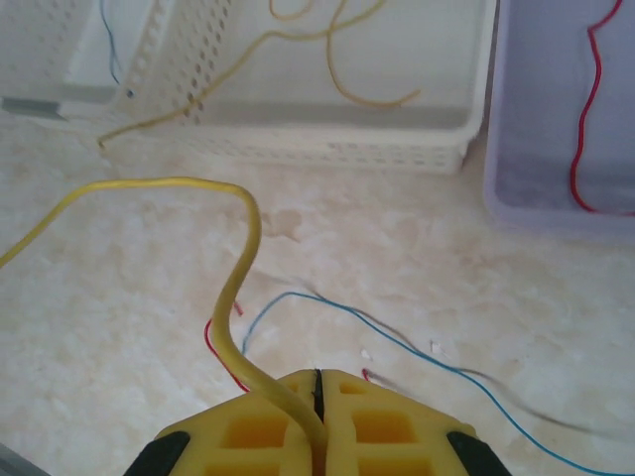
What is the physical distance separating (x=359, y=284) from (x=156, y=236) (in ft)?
0.672

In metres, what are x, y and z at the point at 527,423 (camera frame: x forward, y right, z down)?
(0.252, 0.137, 0.119)

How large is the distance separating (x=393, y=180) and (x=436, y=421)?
0.868 feet

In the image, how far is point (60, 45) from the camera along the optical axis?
453mm

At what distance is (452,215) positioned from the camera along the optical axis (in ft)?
0.968

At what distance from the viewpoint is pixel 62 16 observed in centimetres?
45.0

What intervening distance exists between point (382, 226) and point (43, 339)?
1.171 feet

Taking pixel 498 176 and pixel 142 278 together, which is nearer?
pixel 498 176

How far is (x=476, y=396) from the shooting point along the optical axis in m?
0.264

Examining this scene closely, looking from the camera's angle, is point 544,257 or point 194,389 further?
point 194,389

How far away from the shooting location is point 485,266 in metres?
0.280

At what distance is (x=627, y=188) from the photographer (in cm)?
26.1

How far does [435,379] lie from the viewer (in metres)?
0.275

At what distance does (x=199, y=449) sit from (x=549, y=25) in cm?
36.9

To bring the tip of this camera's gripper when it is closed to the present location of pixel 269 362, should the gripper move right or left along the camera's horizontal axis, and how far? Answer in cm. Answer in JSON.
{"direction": "left", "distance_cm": 4.0}

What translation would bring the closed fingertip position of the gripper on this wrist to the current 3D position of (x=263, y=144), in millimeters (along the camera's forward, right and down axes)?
(178, -38, -103)

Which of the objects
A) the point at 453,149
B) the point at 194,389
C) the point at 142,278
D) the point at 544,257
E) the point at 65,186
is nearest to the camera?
the point at 453,149

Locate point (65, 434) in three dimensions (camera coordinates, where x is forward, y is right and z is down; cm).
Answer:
(35.8, -23.3, 17.9)

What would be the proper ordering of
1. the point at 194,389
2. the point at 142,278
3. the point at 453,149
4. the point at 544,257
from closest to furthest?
1. the point at 453,149
2. the point at 544,257
3. the point at 194,389
4. the point at 142,278

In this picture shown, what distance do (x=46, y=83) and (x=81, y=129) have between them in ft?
0.321

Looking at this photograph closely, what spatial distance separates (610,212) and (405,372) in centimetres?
17.8

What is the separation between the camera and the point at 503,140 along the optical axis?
29.1cm

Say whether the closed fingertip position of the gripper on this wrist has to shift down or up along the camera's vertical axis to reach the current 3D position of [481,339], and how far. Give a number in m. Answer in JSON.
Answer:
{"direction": "down", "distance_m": 0.033}

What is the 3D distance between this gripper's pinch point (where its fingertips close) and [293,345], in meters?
0.224

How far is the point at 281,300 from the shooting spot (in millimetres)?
322

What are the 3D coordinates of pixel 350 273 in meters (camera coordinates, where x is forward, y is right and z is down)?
(0.310, 0.026, 0.025)

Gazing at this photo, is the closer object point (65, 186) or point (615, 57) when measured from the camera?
point (615, 57)
